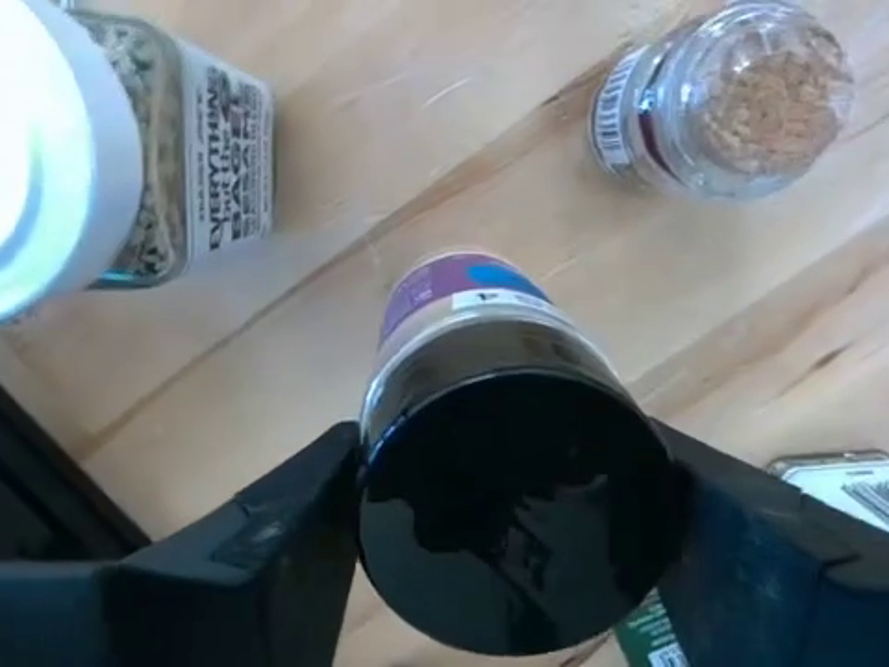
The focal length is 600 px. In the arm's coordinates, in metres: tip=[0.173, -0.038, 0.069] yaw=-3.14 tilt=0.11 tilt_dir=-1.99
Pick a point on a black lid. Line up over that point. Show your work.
Black lid: pixel (517, 506)
Where the gripper would land: (489, 443)
Error right in the image ≈ 0.000 m
Error up in the image ≈ 0.002 m
Image right, in the arm's axes = (cos(yaw), sin(yaw)) = (cos(-3.14), sin(-3.14)) = (-1.000, -0.002)
Image up, in the arm's axes = (-sin(yaw), cos(yaw)) = (0.002, -1.000)
Move = error right * image right + error up * image up = 0.000 * (-1.000, -0.002) + 0.002 * (0.002, -1.000) = (0.000, -0.002) m
Goal = tip + move = (0.173, -0.038) + (0.000, -0.002) = (0.173, -0.040) m
Distance to move = sqrt(0.000^2 + (-0.002)^2) = 0.002 m
Lined up already (within 0.02 m)? 0.002 < 0.02, so yes
